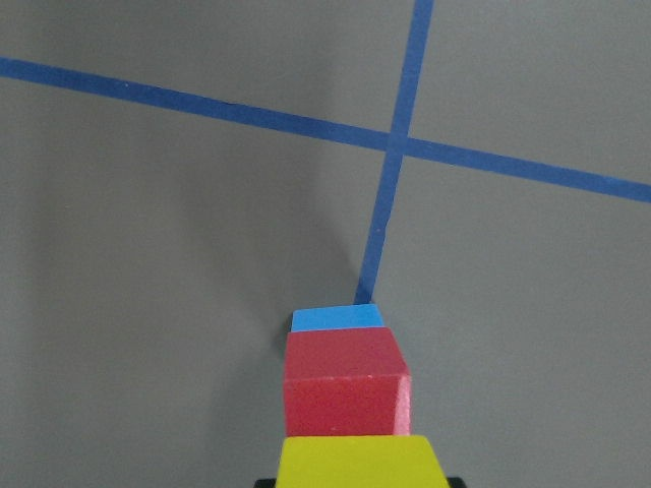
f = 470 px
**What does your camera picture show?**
It shows yellow, red and blue blocks over a grey surface with crossing blue tape lines.

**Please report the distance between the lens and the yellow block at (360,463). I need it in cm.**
14.3

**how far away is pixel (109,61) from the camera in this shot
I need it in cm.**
24.5

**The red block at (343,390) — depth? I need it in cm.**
18.8

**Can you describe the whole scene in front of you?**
A yellow, a red and a blue block appear in a line at the bottom of the view, with the yellow one nearest the camera. Beneath them is a plain grey surface marked with two strips of blue tape that cross each other. Dark gripper tips are just visible on either side of the yellow block.

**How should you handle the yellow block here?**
Keep it steady and move it gently so it doesn't knock the blocks next to it.

